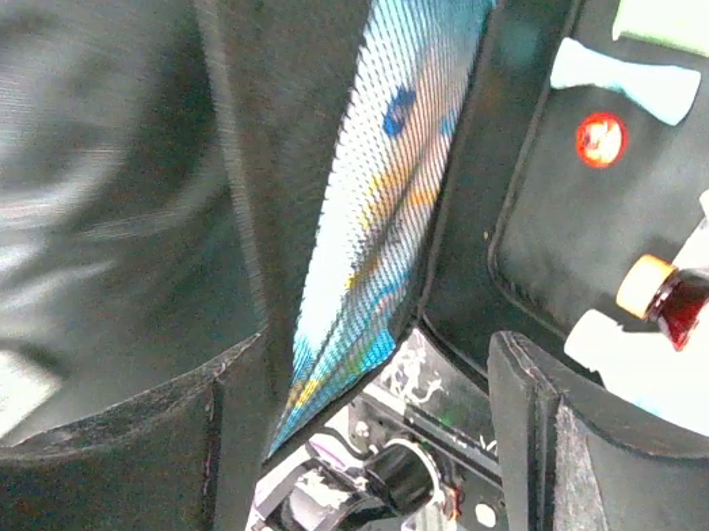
Operator: real length of the lid at x=651, y=270, in centimeters? A rough figure will do.
Robot: 3cm
